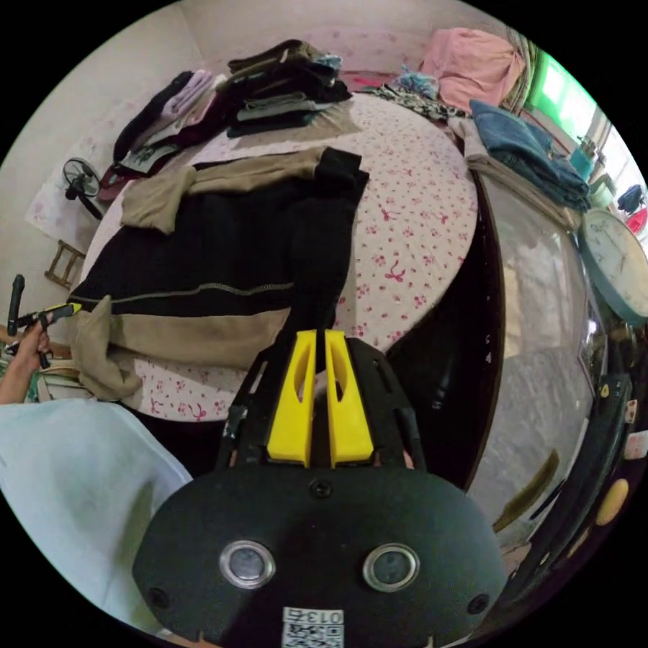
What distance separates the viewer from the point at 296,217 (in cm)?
27.1

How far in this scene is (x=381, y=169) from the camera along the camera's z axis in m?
0.319

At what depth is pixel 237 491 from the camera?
40mm

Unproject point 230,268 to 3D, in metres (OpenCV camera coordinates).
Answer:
(-0.133, -0.080, 0.264)

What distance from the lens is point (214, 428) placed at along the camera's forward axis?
228 millimetres

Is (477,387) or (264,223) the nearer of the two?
(477,387)

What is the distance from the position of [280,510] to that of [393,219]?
34.5 cm

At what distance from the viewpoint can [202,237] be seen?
289mm

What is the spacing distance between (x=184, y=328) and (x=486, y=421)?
1.407 ft

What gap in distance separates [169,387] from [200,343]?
97 millimetres

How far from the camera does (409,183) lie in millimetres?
304

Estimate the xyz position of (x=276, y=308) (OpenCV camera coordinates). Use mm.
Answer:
(-59, -20, 248)

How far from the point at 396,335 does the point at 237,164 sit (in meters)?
0.465

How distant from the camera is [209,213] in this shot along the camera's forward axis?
0.297 metres

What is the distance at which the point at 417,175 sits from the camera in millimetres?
311

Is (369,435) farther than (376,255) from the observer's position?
No

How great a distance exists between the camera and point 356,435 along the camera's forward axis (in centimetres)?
6.3

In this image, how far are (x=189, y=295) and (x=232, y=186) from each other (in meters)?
0.237

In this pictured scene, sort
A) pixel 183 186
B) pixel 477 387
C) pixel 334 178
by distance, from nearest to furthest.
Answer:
1. pixel 477 387
2. pixel 334 178
3. pixel 183 186

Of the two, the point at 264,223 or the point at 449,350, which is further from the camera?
the point at 449,350

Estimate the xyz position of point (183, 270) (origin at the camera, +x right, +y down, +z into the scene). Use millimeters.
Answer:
(-230, -91, 277)

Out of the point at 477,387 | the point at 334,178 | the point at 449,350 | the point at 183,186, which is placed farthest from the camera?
the point at 449,350

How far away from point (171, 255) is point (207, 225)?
0.088 m
